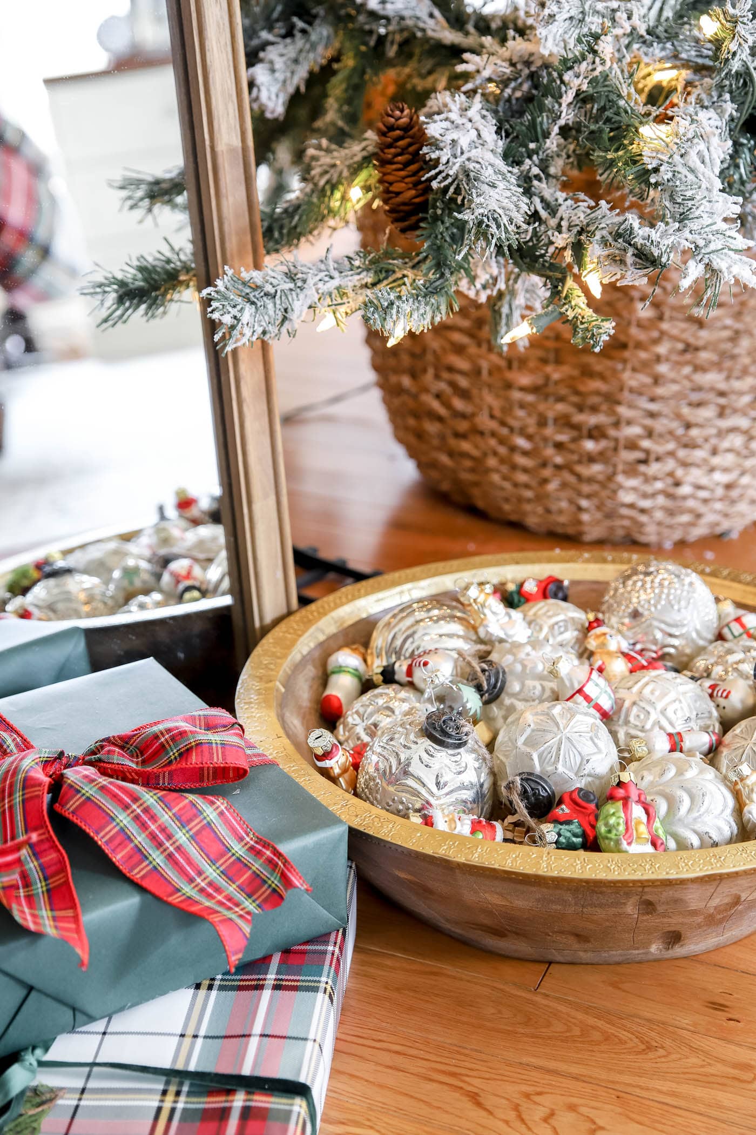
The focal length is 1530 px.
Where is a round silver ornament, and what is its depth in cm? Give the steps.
Position in the image: (425, 769)
Endpoints: (362, 759), (492, 780)
Span in pixels = √((492 - 362)² + (780 - 759)²) = 132 px
Physical span ≈ 8.2 cm
Depth = focal length × physical span / span in pixels = 1530 × 8.2 / 132 = 95.0 cm
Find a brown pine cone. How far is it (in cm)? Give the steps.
Position in the image: (403, 167)
Endpoints: (397, 102), (407, 232)
Span in pixels = √((407 - 397)² + (232 - 102)²) = 130 px
Physical span ≈ 8.8 cm
Depth = focal length × physical span / span in pixels = 1530 × 8.8 / 130 = 103.6 cm
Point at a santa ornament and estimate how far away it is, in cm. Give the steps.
Position in the image: (629, 820)
Endpoints: (620, 773), (637, 854)
Span in pixels = √((637 - 620)² + (854 - 773)²) = 83 px
Physical span ≈ 4.9 cm
Depth = focal length × physical span / span in pixels = 1530 × 4.9 / 83 = 90.3 cm
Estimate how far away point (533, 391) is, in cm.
134.3
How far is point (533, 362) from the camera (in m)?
1.32
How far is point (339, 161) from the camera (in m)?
1.15
